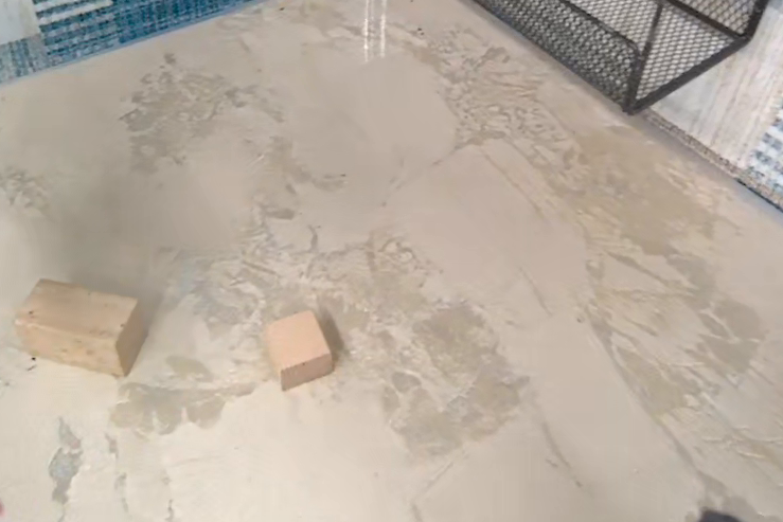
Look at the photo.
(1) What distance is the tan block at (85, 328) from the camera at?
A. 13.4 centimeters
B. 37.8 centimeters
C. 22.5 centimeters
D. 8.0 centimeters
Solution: B
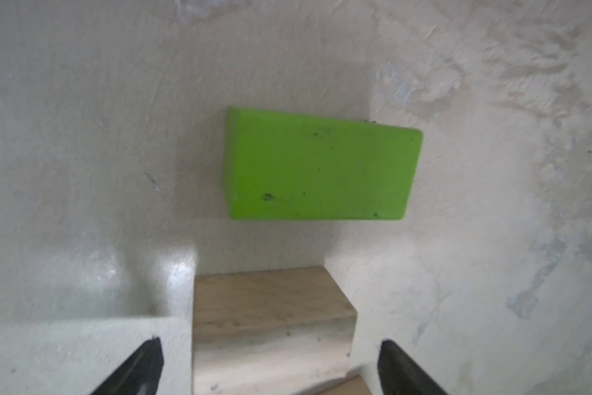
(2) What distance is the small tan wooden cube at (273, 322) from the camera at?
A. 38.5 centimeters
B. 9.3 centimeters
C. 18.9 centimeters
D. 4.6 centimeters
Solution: B
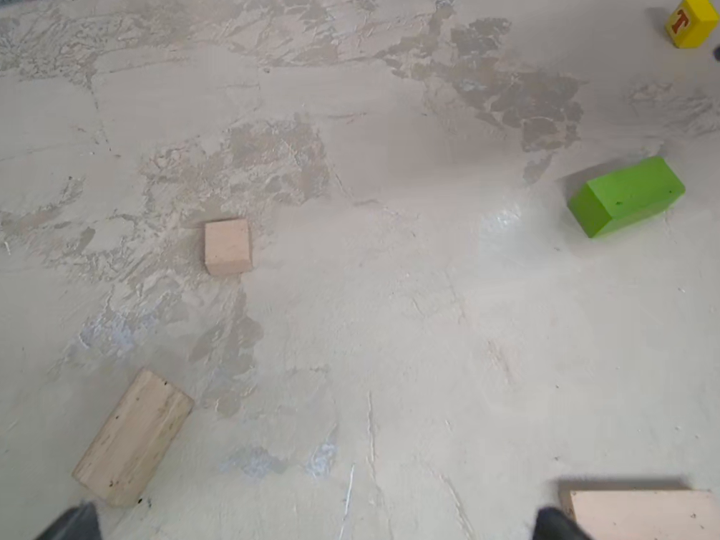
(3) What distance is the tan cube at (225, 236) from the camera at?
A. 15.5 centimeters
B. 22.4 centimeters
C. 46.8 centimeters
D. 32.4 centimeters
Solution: D
